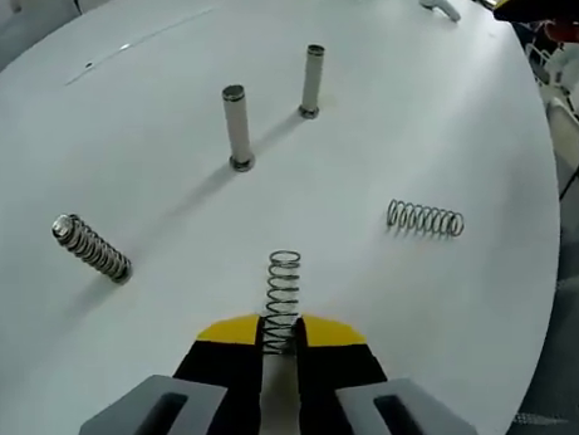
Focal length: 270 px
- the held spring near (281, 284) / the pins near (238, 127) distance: 8.8 centimetres.
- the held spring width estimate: 1.6 centimetres.
